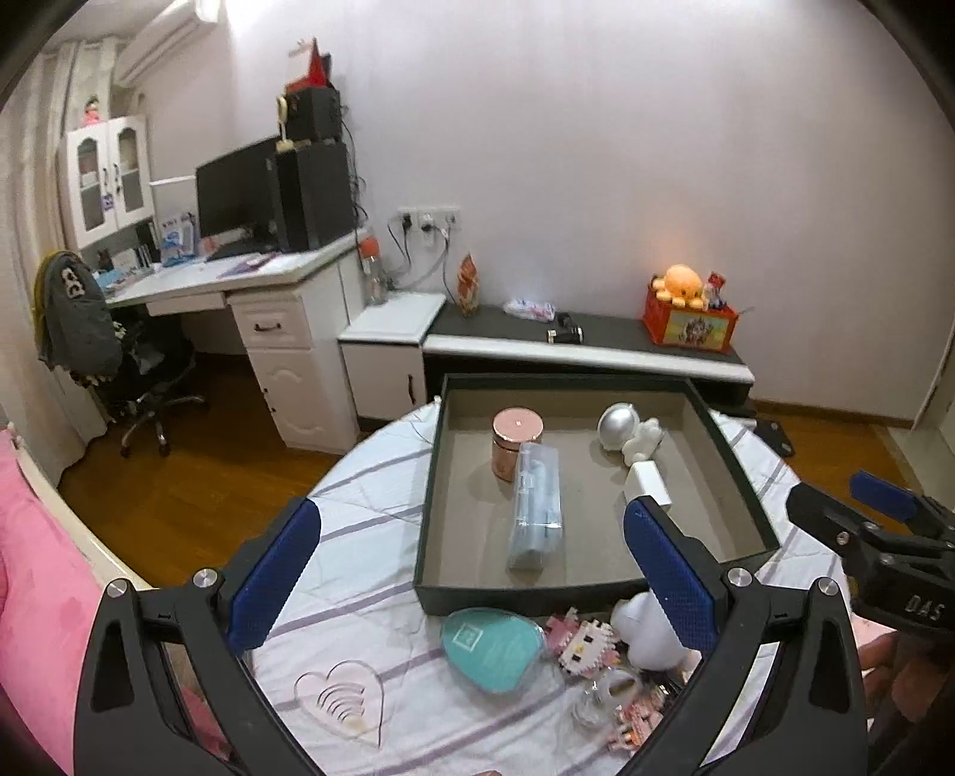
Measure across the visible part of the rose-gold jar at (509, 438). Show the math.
Real size ≈ 6.3 cm
Edges: (491, 467), (529, 409)
Apparent size = √((529 − 491)² + (467 − 409)²) = 69 px
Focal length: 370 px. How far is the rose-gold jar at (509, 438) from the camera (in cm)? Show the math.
Depth = focal length × real size ÷ apparent size = 370 × 6.3 ÷ 69 = 33.8 cm
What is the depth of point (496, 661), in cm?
17.9
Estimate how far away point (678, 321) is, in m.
1.114
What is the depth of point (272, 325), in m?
1.018
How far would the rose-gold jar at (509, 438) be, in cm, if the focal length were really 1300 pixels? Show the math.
Depth = focal length × real size ÷ apparent size = 1300 × 6.3 ÷ 69 = 118.7 cm
